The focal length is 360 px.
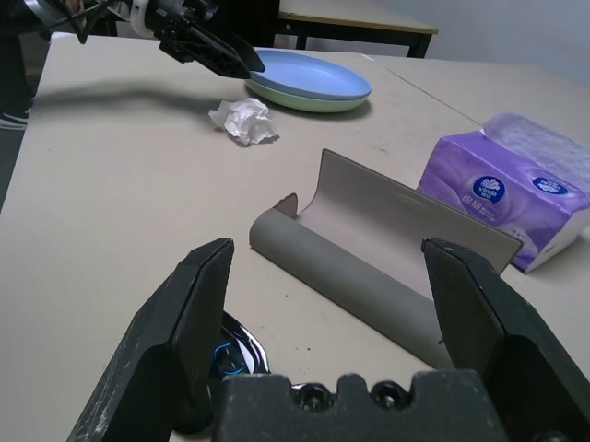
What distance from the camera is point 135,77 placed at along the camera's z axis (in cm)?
47.2

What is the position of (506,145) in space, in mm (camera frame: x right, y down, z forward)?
(189, -66, 317)

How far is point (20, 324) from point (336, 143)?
13.23 inches

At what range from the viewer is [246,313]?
0.21 metres

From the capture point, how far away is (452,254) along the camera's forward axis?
0.10 metres

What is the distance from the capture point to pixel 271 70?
1.826ft

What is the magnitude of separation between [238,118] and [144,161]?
10.6 cm

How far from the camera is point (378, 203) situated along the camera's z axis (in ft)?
0.91

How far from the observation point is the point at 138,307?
0.20 m

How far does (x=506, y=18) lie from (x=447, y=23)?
0.923ft

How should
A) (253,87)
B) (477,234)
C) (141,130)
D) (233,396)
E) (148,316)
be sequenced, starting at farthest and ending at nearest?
(253,87) → (141,130) → (477,234) → (148,316) → (233,396)

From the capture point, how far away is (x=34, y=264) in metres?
0.21

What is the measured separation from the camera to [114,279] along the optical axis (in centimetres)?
21.5

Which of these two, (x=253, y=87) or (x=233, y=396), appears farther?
(x=253, y=87)

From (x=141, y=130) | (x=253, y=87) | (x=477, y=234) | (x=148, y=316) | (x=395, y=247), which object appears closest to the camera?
(x=148, y=316)

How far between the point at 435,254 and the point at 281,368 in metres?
0.11

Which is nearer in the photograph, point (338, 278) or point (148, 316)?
point (148, 316)

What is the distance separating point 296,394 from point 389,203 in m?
0.22

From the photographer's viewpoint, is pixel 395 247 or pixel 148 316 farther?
pixel 395 247

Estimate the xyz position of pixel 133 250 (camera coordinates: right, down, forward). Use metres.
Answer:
(-0.103, 0.019, 0.235)

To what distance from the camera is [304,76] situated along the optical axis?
56.9 centimetres

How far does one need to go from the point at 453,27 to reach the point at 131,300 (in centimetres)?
188.2

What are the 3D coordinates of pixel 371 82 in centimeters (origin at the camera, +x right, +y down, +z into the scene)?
(14.2, -24.7, 64.5)
